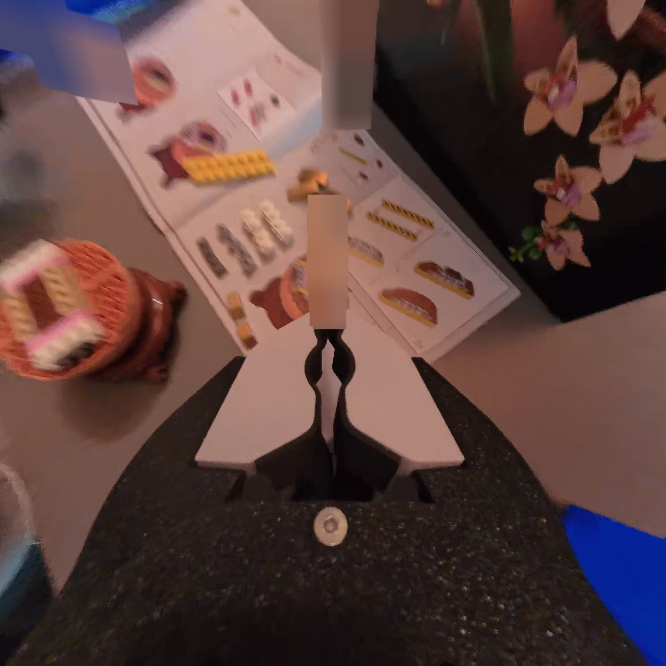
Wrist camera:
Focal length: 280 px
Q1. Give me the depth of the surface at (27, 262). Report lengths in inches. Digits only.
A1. 6.0

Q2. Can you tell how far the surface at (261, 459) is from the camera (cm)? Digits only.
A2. 6.4

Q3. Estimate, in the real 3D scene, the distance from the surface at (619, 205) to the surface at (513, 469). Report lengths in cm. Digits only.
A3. 12.5

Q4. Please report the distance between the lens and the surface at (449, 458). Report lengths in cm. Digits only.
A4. 6.4

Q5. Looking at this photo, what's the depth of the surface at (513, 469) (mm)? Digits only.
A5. 62

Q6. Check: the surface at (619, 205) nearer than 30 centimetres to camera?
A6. Yes.

